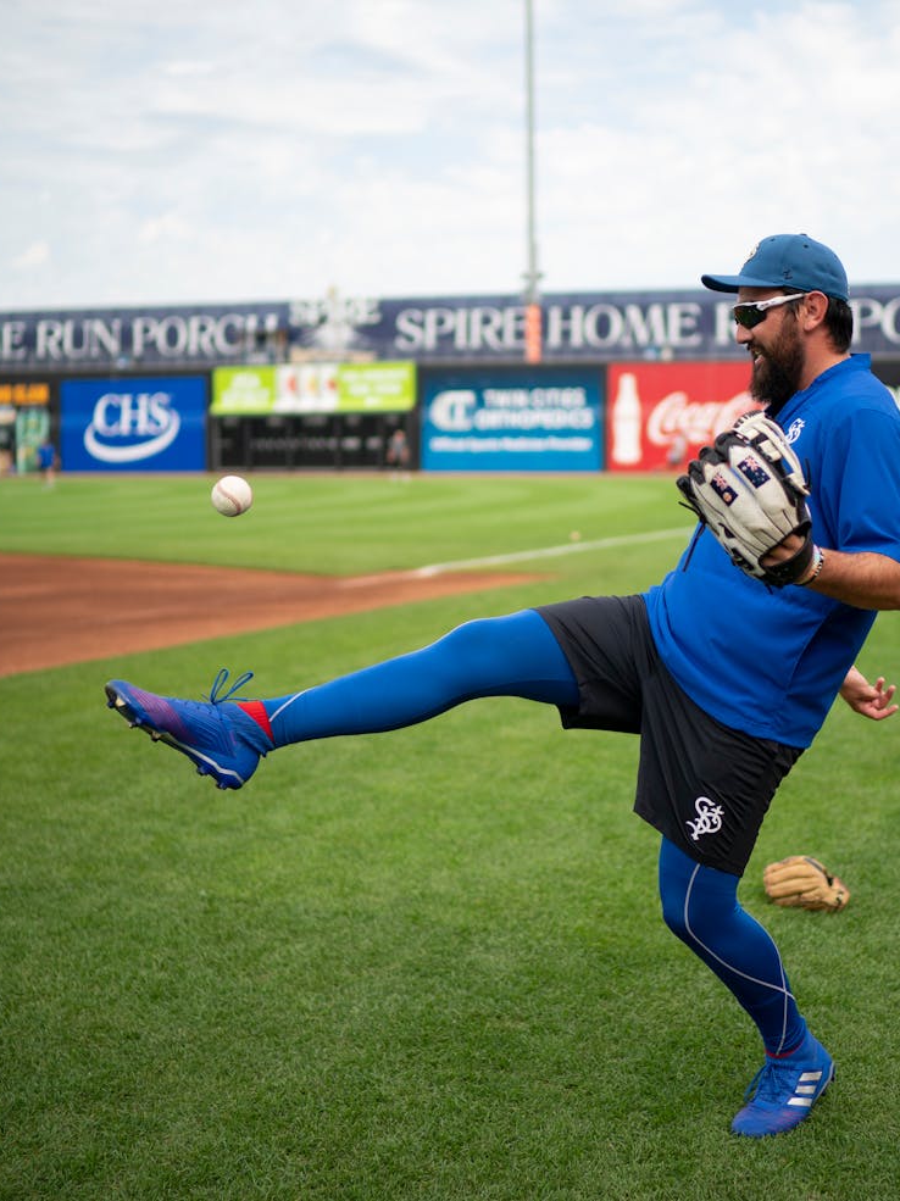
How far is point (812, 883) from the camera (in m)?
4.637
